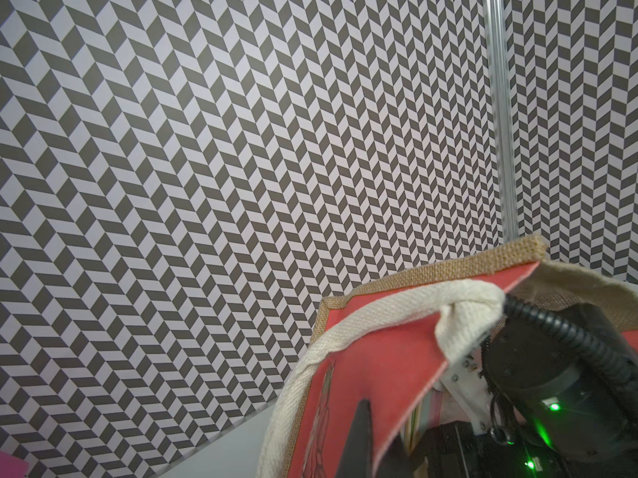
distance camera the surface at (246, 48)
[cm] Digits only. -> 48.6
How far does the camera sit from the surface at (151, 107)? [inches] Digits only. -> 18.2
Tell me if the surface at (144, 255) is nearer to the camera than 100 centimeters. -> yes
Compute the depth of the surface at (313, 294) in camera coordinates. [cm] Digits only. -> 59.5
